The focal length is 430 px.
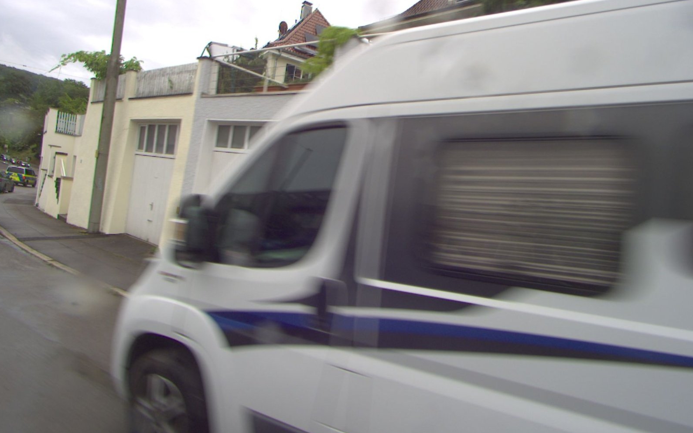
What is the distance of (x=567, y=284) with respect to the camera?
152 centimetres

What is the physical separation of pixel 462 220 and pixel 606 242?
487mm

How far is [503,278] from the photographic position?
1606mm

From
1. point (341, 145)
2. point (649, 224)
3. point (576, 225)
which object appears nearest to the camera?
point (649, 224)

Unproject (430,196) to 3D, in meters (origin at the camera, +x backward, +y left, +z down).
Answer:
(-1.71, -0.33, -0.08)

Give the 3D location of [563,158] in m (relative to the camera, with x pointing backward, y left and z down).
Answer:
(-1.61, -0.79, -0.20)

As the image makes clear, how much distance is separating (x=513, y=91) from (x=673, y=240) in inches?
27.9

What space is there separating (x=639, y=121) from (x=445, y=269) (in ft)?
2.58

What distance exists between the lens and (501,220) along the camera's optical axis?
1609 mm

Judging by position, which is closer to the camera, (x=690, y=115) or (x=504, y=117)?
(x=690, y=115)

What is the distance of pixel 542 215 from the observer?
1598 mm

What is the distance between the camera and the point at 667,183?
1253 millimetres

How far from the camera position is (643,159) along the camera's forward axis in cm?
136

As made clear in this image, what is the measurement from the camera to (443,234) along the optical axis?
1.72 metres

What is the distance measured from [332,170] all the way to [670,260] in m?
2.07

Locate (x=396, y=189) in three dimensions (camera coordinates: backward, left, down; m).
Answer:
(-1.77, -0.20, -0.11)

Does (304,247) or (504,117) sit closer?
(504,117)

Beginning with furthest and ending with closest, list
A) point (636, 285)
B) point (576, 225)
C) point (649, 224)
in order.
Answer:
point (576, 225) → point (649, 224) → point (636, 285)

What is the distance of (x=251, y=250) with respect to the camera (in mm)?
2189

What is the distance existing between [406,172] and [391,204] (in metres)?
0.14

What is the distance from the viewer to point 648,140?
1.29m

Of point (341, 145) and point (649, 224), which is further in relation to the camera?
point (341, 145)

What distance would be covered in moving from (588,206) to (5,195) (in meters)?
32.2
